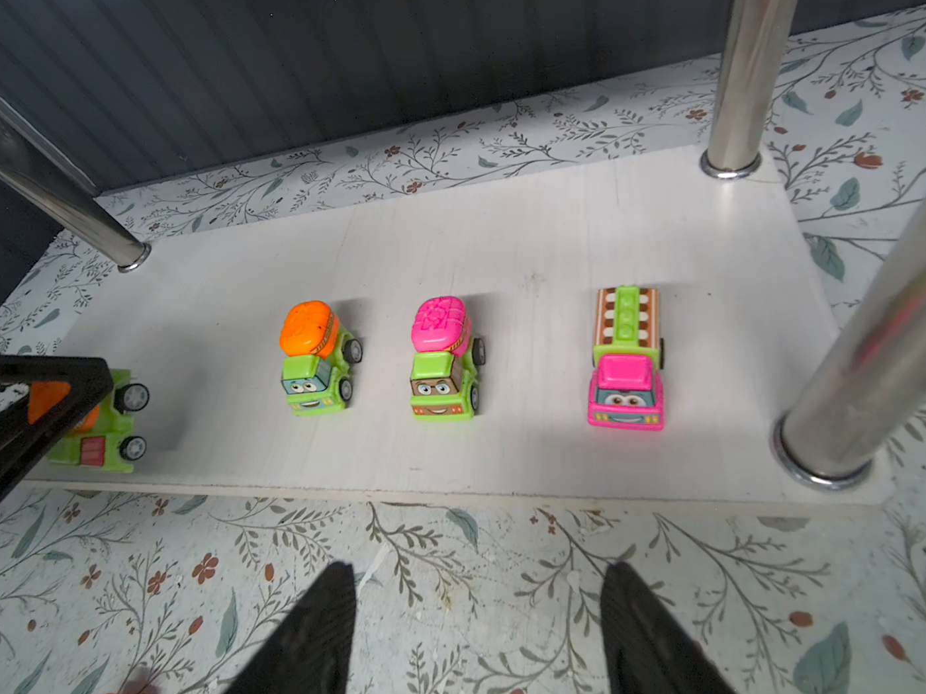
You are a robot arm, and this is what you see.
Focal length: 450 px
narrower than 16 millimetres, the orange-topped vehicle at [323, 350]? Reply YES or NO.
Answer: NO
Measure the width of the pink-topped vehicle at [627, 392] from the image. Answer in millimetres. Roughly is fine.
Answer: 26 millimetres
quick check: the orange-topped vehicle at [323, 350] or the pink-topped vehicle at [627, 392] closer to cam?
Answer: the pink-topped vehicle
